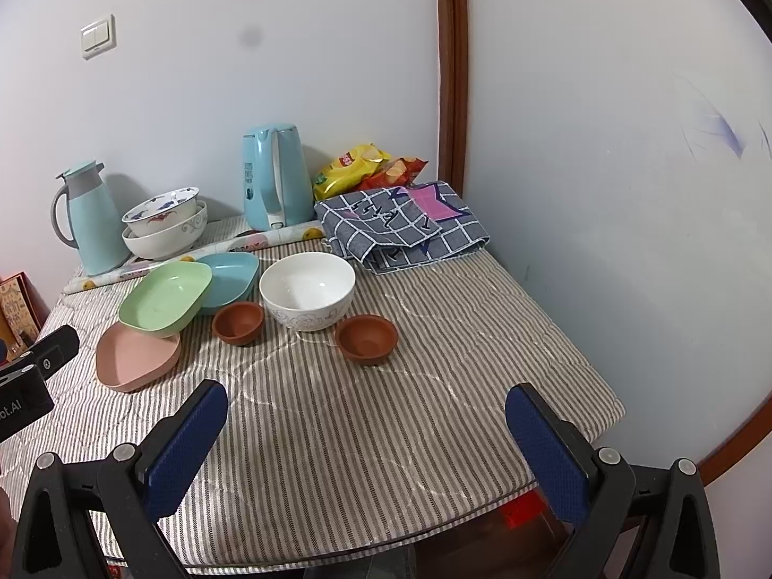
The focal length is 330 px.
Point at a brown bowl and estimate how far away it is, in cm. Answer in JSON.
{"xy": [365, 339], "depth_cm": 39.5}
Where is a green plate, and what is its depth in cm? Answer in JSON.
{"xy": [167, 298], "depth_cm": 42.4}
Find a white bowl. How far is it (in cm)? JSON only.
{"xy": [308, 288], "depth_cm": 45.2}
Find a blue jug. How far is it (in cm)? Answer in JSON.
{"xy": [276, 182], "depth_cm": 52.6}
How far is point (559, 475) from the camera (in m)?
0.066
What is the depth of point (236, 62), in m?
0.530
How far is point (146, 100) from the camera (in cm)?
50.3
